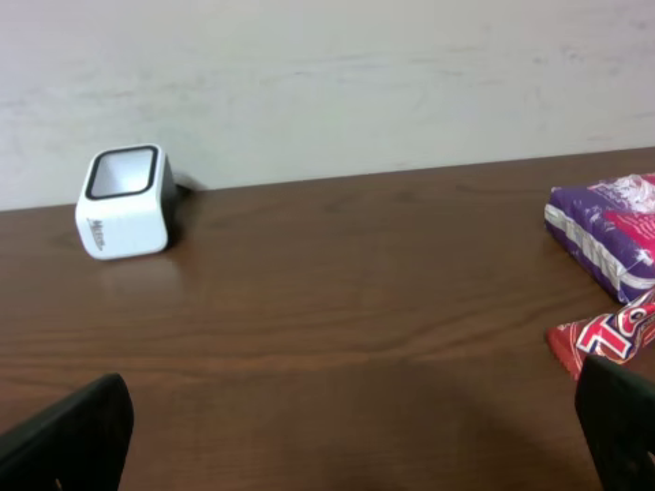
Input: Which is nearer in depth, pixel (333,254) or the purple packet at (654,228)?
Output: the purple packet at (654,228)
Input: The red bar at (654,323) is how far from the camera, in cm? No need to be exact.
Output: 29 cm
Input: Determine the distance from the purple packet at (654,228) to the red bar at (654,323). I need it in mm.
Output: 82 mm
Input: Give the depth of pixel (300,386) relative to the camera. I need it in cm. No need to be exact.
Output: 31 cm
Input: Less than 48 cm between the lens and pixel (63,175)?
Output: no
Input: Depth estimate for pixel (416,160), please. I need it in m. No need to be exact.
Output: 0.60 m
